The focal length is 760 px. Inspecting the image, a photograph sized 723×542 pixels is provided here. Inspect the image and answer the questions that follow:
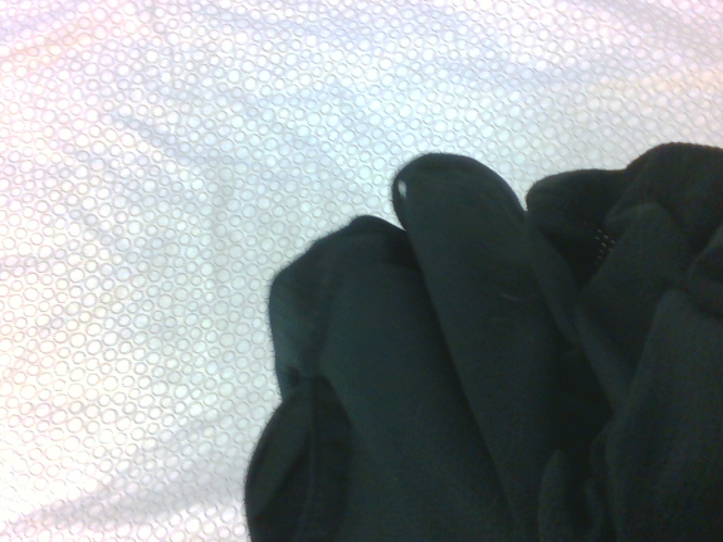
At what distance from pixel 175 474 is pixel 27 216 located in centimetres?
28.6

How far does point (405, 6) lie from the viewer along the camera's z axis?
755 mm

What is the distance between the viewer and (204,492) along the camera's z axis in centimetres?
68.8

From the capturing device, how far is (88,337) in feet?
2.36

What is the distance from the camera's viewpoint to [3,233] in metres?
0.74

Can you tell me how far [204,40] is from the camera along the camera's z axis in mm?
761

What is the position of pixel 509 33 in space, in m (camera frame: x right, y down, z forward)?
(0.145, -0.233, 0.746)

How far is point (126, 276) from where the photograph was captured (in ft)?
2.38

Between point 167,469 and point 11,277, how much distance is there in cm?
23.9

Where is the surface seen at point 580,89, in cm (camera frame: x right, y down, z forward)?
(21.1, -17.5, 73.5)

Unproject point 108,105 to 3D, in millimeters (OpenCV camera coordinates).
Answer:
(-248, -163, 755)

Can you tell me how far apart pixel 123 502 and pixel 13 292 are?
0.736ft

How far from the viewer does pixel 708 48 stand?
2.408 ft

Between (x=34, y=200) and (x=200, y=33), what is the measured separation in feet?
0.75

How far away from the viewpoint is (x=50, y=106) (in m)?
0.76

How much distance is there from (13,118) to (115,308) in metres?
0.22

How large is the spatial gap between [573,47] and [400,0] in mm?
176

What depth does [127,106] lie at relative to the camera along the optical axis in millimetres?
754
